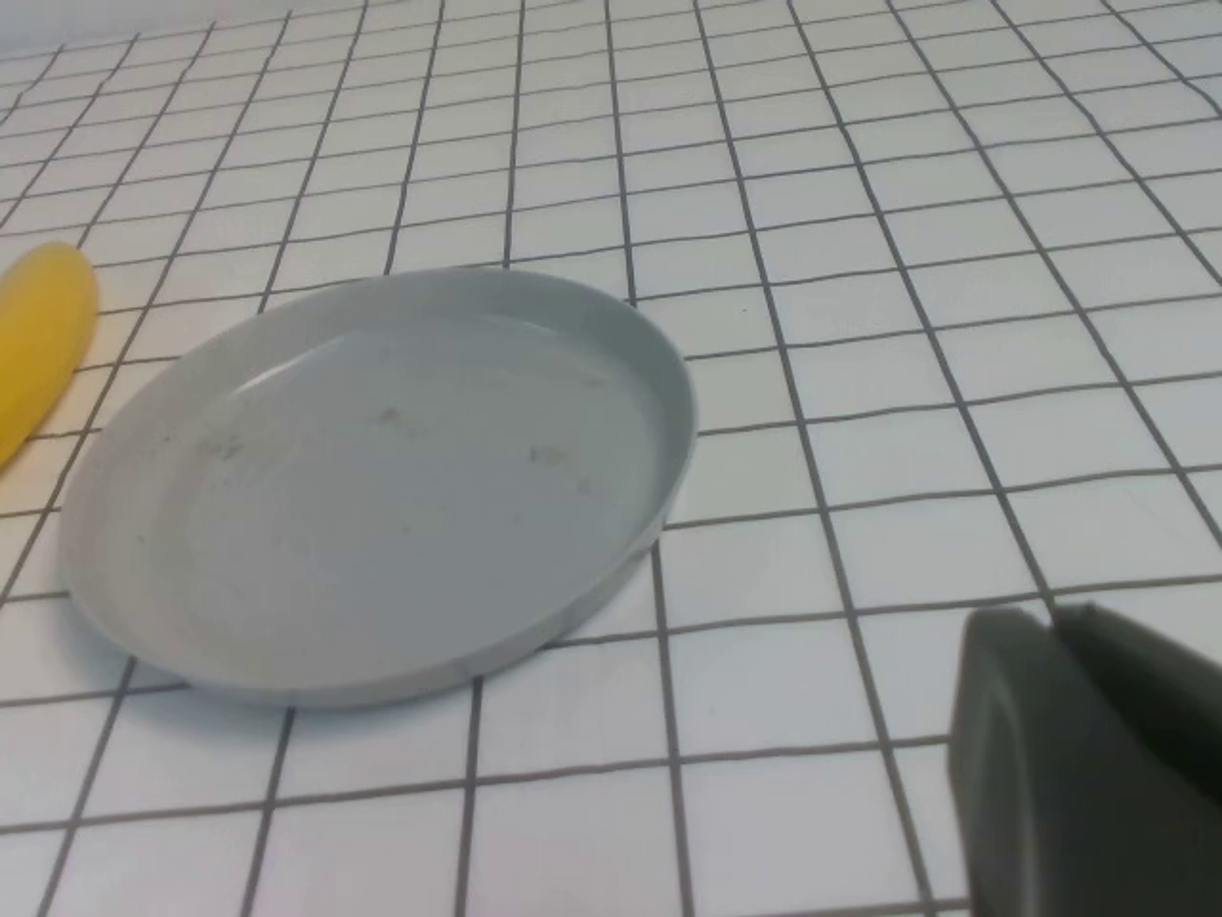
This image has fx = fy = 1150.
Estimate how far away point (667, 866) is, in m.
0.253
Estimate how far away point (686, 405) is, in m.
0.350
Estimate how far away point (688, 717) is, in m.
0.281
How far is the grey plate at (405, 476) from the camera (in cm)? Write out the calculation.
Real size ≈ 18.7 cm
Edge pixels: (73, 593), (690, 387)
Apparent size = √((690 - 73)² + (593 - 387)²) = 650 px
Depth = focal length · real size / apparent size = 1150 · 18.7 / 650 = 33.1 cm
